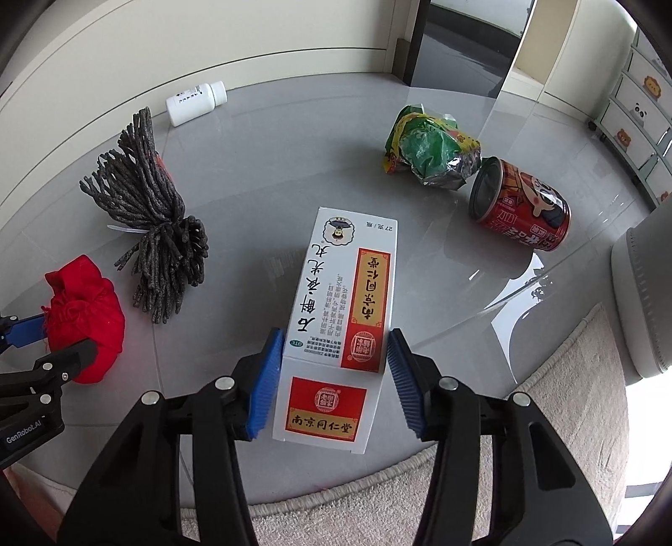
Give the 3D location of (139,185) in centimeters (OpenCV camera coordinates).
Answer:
(-14.7, -6.4, 14.5)

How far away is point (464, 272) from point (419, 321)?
0.195ft

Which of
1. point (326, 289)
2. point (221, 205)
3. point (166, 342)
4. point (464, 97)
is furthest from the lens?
point (464, 97)

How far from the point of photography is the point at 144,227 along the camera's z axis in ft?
0.536

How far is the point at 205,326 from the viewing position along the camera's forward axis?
157mm

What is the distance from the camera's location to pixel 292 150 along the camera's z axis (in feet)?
0.787

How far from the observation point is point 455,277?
186mm

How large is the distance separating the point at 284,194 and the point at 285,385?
159 mm

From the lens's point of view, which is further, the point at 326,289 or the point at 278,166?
the point at 278,166

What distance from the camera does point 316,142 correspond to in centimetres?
24.8

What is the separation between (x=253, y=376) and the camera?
0.080m

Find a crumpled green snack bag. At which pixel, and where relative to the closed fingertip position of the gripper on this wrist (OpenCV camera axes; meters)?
(432, 146), offset (0.077, -0.136, 0.051)

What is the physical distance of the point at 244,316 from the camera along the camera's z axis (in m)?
0.163

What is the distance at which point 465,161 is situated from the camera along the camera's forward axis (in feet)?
0.635

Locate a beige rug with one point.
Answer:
[579,413]

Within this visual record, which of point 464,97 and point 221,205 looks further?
point 464,97

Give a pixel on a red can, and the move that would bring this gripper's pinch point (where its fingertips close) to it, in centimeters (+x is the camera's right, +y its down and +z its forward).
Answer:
(521, 210), offset (14.7, -8.4, 3.5)

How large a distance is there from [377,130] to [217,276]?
0.762ft

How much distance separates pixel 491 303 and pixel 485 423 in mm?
142

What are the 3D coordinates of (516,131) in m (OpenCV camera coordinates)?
(0.327, -0.252, 0.331)

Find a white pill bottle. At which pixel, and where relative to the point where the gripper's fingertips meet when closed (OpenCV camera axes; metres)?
[195, 102], offset (-0.183, -0.254, 0.118)
